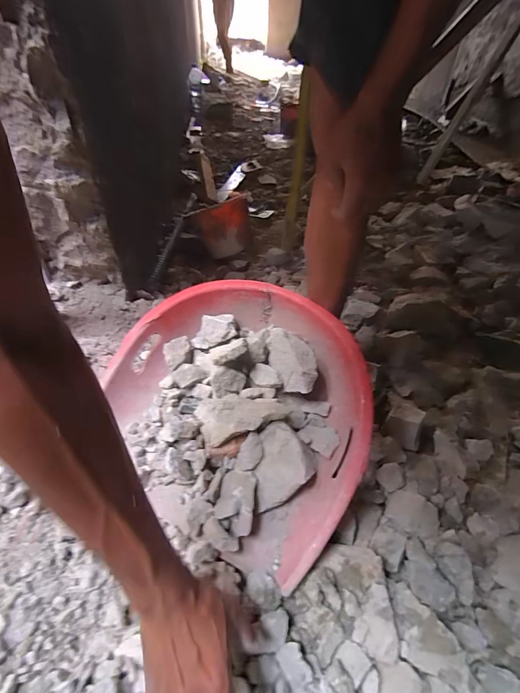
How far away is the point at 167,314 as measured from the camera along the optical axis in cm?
62.9

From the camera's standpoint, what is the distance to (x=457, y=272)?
1195 millimetres

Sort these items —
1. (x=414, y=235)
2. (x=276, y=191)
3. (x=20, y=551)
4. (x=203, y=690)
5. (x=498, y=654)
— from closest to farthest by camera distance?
(x=203, y=690) → (x=20, y=551) → (x=498, y=654) → (x=414, y=235) → (x=276, y=191)

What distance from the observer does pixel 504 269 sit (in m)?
1.191

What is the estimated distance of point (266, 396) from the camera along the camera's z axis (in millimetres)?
575

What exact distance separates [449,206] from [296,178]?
88.7cm

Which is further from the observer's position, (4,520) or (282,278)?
(282,278)

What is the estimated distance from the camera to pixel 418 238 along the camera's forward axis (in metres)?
1.330

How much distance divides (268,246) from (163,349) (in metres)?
0.797

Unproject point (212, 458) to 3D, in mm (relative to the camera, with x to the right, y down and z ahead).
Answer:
(-75, 173, 527)

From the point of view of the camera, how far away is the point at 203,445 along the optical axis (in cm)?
53.2

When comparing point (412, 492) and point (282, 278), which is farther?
point (282, 278)

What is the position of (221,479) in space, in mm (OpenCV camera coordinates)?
(-59, 200, 513)

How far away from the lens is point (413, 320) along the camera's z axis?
2.981 feet

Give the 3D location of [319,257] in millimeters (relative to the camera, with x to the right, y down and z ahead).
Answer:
(100, -149, 572)

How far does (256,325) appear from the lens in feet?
2.284

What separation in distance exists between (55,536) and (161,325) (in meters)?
0.351

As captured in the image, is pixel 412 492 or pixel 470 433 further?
pixel 470 433

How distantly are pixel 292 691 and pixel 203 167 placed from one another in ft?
5.948

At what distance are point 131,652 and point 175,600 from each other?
157mm

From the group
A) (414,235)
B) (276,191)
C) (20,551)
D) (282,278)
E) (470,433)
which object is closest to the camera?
(20,551)

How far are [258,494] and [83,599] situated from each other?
0.247 meters

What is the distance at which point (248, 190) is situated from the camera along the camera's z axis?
65.65 inches
